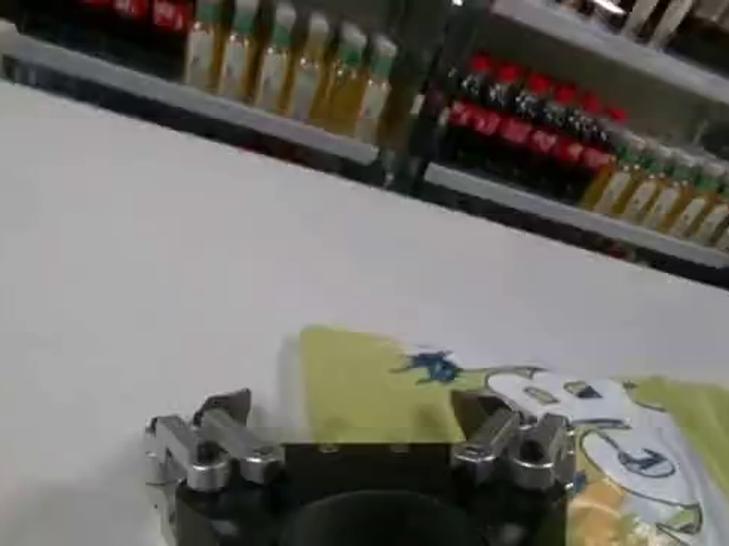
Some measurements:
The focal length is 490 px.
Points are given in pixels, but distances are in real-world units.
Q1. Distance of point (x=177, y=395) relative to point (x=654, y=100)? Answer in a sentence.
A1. My estimate is 1.654 m.

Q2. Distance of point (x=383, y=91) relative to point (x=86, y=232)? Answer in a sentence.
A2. My estimate is 0.853 m.

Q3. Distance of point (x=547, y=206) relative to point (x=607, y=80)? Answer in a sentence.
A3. My estimate is 0.497 m.

